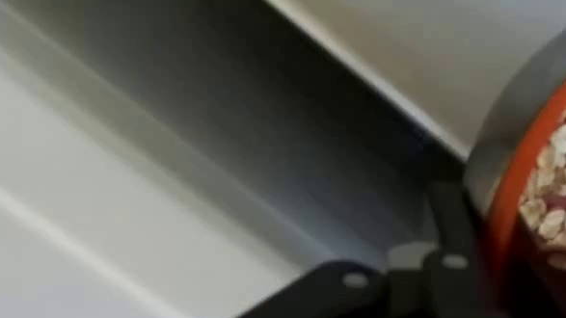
Prompt: If I'm looking through this camera, how far away is the point at x=157, y=78?
Response: 29.0 centimetres.

Prompt: What's the depth to the point at x=329, y=22?
Response: 21.2 centimetres.

Prompt: Where along the depth axis is the point at x=309, y=9, counting from the camera?
Response: 21.1 centimetres.

Prompt: How much depth separates the point at x=443, y=185 from the point at x=130, y=105?
Response: 9.0 centimetres.

Prompt: Can you measure the point at x=148, y=153 to the point at x=443, y=185?
Response: 10.9 centimetres.

Prompt: depth of the point at x=369, y=76
Response: 21.7 centimetres.

